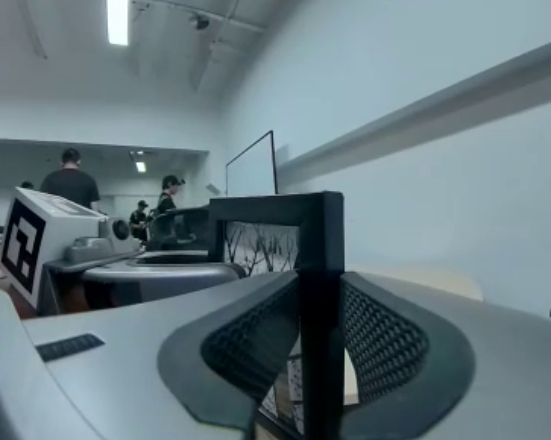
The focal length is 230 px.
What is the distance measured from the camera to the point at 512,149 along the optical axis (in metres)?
0.54

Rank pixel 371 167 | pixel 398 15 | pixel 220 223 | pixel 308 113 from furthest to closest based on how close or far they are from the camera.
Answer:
pixel 308 113 → pixel 371 167 → pixel 398 15 → pixel 220 223

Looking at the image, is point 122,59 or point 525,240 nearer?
point 525,240

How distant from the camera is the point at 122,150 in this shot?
3010 mm

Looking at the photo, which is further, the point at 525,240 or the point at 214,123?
the point at 214,123

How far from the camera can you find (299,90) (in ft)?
4.73

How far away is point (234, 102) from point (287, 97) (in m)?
1.40

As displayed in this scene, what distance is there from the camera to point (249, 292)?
0.311ft

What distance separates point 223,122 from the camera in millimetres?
3178

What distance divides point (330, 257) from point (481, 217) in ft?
3.25

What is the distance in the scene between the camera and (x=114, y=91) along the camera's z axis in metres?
2.60

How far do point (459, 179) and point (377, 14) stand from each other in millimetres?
926

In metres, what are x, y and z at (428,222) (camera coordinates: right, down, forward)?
(0.706, 0.045, 0.936)

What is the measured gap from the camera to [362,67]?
930 mm

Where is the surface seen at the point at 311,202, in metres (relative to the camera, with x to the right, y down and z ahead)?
(0.017, -0.008, 0.107)

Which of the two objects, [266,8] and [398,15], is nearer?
[398,15]

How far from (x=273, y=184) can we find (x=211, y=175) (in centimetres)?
196.0

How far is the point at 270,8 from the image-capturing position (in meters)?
1.57

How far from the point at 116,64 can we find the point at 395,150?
3.76 metres

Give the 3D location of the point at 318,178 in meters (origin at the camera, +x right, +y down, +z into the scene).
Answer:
(0.309, -0.300, 1.643)

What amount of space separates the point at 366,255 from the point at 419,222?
436 mm

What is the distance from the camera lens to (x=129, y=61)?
2.52 m

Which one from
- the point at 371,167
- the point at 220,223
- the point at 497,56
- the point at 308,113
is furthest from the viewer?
the point at 308,113
